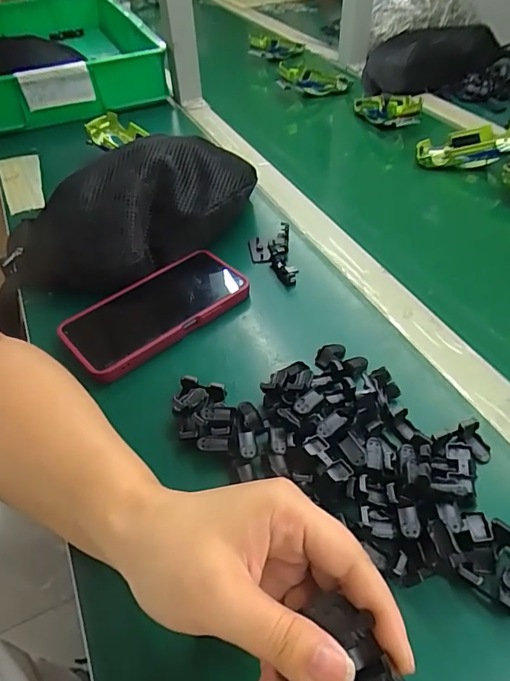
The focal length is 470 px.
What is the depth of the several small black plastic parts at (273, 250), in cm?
49.0
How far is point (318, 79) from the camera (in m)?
0.786
